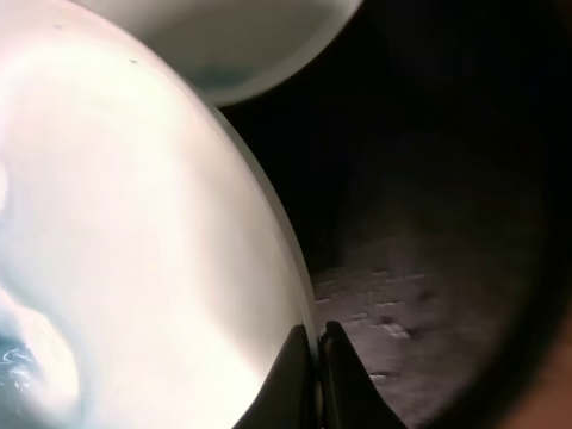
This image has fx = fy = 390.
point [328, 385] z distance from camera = 67 millimetres.
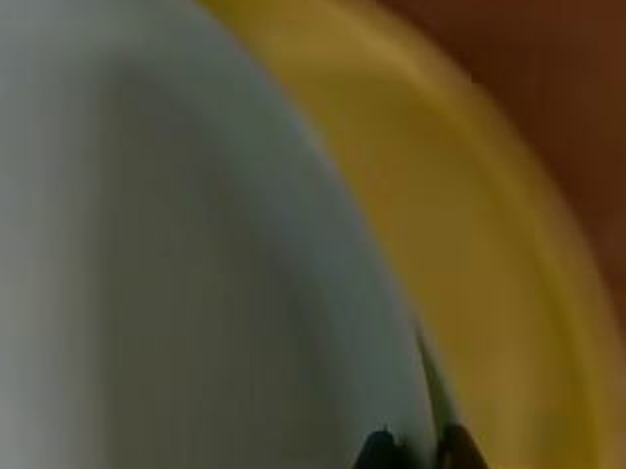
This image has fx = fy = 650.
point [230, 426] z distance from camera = 114 millimetres.
